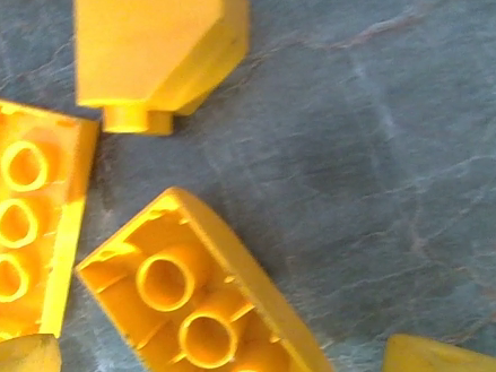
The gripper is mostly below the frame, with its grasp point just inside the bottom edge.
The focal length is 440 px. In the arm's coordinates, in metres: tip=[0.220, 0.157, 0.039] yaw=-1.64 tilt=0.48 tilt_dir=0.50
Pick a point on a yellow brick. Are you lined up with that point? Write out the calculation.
Yellow brick: pixel (216, 342)
Going straight down, the gripper lands at: (229, 344)
Offset right in the image ≈ -0.004 m
Offset up in the image ≈ 0.000 m
Image right, in the arm's axes = (cos(yaw), sin(yaw)) = (cos(-1.64), sin(-1.64)) = (-0.069, -0.998)
Image up, in the arm's axes = (-sin(yaw), cos(yaw)) = (0.998, -0.069)
Move = offset right * image right + offset up * image up = -0.004 * (-0.069, -0.998) + 0.000 * (0.998, -0.069) = (0.000, 0.004) m
New position = tip + move = (0.220, 0.157) + (0.000, 0.004) = (0.220, 0.161) m
Distance to move = sqrt(0.000^2 + 0.004^2) = 0.004 m
Lined up (within 0.02 m)? 0.004 < 0.02, so yes
